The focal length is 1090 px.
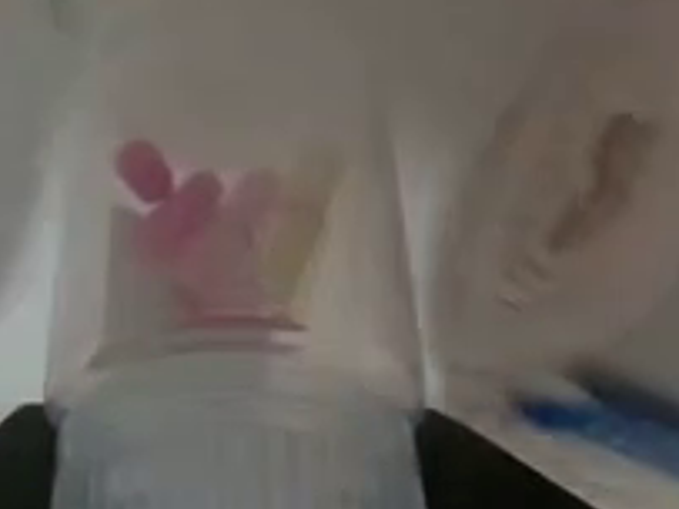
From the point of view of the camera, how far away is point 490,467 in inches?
3.41

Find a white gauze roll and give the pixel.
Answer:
(617, 172)

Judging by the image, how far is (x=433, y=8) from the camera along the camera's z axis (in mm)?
116

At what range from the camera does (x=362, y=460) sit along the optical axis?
84 millimetres

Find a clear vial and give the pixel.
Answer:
[222,286]

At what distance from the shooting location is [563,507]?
80 millimetres

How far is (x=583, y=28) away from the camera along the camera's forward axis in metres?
0.117

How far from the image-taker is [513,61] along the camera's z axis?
12.0cm

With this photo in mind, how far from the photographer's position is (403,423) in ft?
0.311
